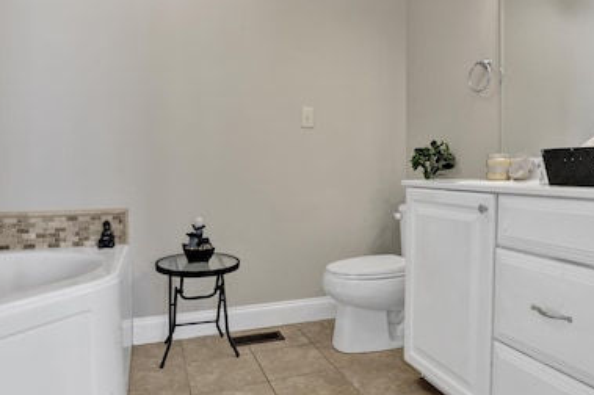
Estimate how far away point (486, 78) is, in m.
2.098
